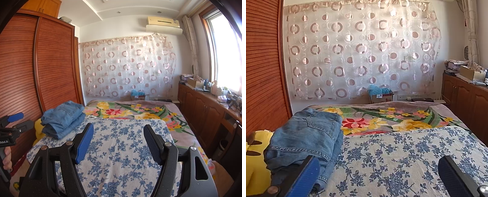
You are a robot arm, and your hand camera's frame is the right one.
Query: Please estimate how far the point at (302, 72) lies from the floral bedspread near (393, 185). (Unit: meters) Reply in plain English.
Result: Looks like 2.12 meters.
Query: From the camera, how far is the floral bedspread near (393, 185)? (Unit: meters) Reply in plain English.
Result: About 0.33 meters from the camera.
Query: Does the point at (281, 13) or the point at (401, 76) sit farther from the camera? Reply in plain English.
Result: the point at (401, 76)
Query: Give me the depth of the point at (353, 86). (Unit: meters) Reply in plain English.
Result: Approximately 2.20 meters.
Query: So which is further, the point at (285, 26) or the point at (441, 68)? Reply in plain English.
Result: I think the point at (441, 68).
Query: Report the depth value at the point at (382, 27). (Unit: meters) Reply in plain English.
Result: Looks like 1.98 meters.
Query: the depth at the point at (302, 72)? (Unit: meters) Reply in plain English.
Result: 2.09 meters.
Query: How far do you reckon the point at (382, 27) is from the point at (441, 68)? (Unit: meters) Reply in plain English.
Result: approx 1.09 meters
